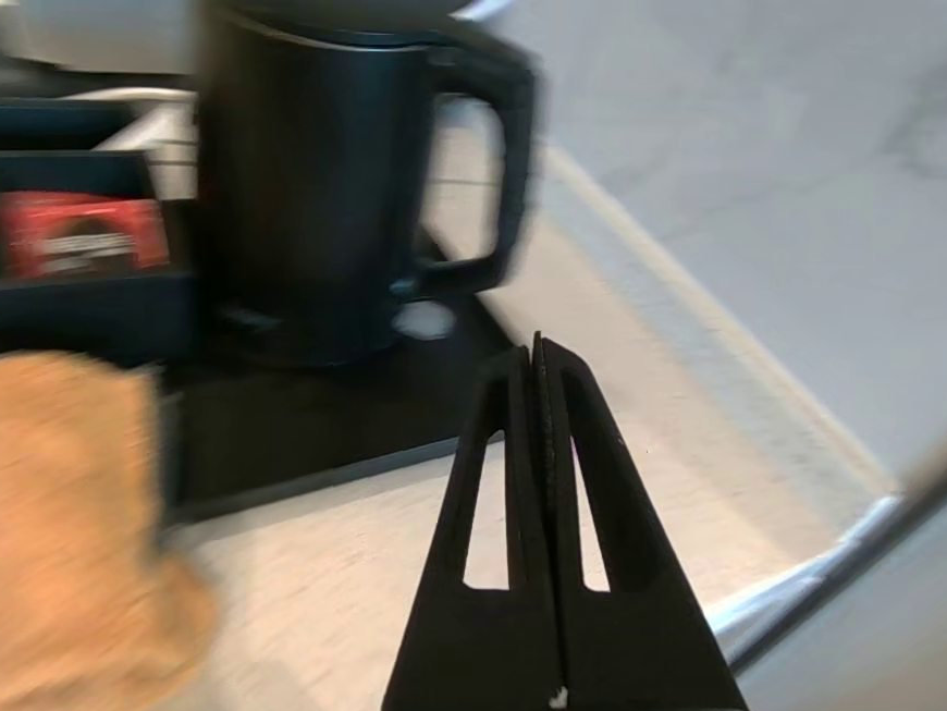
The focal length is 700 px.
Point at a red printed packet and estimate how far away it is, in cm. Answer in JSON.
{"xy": [73, 232], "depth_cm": 35.9}
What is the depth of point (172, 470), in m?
0.32
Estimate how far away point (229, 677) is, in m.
0.28
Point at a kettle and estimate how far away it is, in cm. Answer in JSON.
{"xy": [329, 74], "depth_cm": 29.8}
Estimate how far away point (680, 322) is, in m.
0.50
